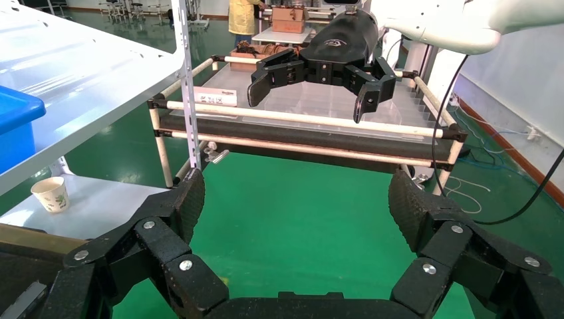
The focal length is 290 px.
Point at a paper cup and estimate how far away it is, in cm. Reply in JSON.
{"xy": [48, 189], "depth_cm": 76.4}
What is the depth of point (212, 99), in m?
1.133
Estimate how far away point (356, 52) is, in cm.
32.5
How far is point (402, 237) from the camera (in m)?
0.628
